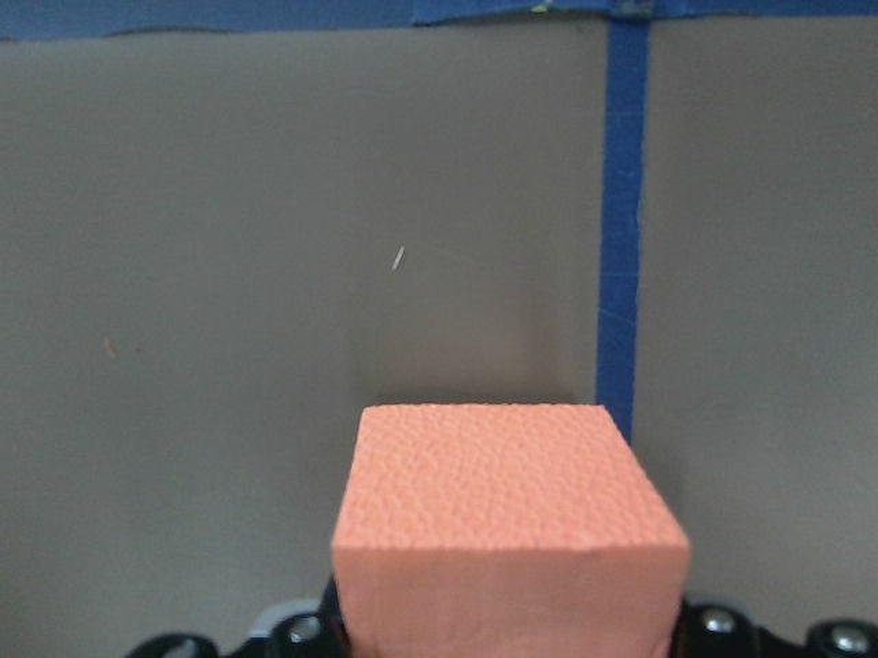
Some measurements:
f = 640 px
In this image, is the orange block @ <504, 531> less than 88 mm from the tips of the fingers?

Yes.

